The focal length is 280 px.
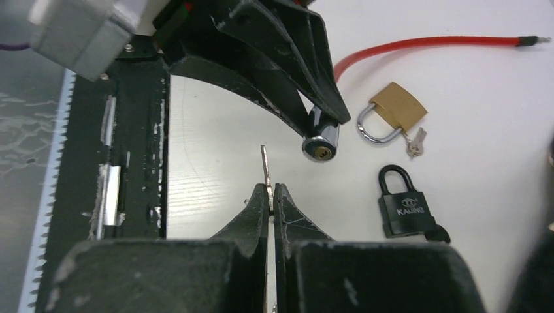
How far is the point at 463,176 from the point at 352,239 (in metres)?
0.182

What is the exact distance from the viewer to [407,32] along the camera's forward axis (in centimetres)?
47.0

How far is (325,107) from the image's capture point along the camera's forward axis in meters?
0.194

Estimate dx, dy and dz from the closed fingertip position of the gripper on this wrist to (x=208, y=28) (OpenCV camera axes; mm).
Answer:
(-35, -87, 3)

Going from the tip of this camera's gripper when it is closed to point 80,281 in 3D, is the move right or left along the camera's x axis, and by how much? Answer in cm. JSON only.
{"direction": "left", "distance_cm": 2.1}

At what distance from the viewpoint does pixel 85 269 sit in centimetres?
3.2

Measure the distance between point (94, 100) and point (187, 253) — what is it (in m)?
0.404

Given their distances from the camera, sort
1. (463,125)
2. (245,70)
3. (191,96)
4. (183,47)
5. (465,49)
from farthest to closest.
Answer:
(465,49) > (463,125) > (191,96) > (245,70) > (183,47)

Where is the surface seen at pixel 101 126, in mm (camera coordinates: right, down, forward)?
(-215, -38, 347)

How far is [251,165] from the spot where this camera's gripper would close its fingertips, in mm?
203

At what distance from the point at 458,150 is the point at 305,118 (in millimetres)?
289

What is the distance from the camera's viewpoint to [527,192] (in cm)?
37.3

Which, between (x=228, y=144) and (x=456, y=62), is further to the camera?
(x=456, y=62)

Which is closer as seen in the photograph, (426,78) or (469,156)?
(469,156)

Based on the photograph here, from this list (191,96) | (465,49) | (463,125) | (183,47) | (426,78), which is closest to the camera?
(183,47)

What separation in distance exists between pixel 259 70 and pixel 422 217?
0.824ft

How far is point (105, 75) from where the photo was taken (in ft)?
1.218

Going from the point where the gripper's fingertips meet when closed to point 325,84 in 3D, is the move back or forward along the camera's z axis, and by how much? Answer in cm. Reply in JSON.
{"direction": "forward", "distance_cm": 5.2}

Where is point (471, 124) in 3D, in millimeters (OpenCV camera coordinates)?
(285, -48, 408)

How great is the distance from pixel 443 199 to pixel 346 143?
14.1 cm

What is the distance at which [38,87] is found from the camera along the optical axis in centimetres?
36.1

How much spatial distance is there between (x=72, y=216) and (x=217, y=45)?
0.266 m

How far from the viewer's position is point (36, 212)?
302 mm

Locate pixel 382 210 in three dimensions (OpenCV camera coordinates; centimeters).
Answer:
(12.6, 6.2, 33.2)

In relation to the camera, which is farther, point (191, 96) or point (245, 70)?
point (191, 96)

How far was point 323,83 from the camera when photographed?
199mm

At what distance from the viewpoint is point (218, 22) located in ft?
0.436
